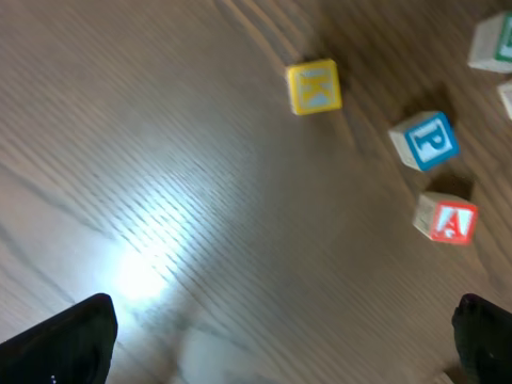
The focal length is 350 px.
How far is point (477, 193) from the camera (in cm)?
27.0
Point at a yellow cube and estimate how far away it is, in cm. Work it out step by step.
Pixel: (312, 76)
Endpoints: (289, 91), (338, 83)
Size in pixels = sqrt((338 - 289)^2 + (91 - 83)^2) = 50 px
Physical size: about 3.2 cm
Depth = focal length * physical size / size in pixels = 350 * 3.2 / 50 = 22.4 cm
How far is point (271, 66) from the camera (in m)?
0.245
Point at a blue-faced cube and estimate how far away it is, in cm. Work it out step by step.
Pixel: (422, 137)
Endpoints: (412, 116), (437, 165)
Size in pixels = sqrt((437 - 412)^2 + (165 - 116)^2) = 55 px
Physical size: about 3.8 cm
Depth = focal length * physical size / size in pixels = 350 * 3.8 / 55 = 24.2 cm
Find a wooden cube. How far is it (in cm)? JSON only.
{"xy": [510, 35], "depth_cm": 21.6}
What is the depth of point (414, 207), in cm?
27.1
